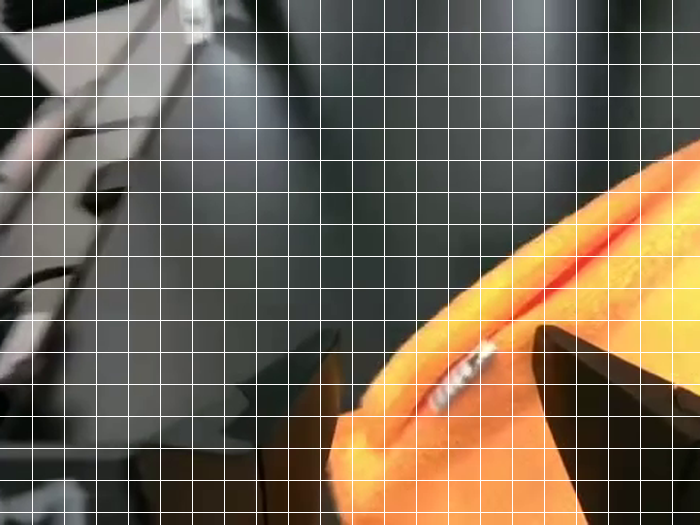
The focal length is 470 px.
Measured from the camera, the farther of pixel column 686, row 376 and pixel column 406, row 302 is pixel column 406, row 302.
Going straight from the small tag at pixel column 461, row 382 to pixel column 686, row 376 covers 2.7 in.
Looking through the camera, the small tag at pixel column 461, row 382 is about 4.6 in away.
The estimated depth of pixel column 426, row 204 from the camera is 8.3 in.
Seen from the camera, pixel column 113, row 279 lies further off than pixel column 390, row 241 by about 1.8 in.
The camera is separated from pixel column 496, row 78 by 9.6 in.
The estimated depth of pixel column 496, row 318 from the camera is 4.6 in.
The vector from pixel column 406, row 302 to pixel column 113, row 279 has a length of 6.2 in.
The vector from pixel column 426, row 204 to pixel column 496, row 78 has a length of 3.6 in.
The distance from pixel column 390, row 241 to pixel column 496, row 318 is 3.7 in.
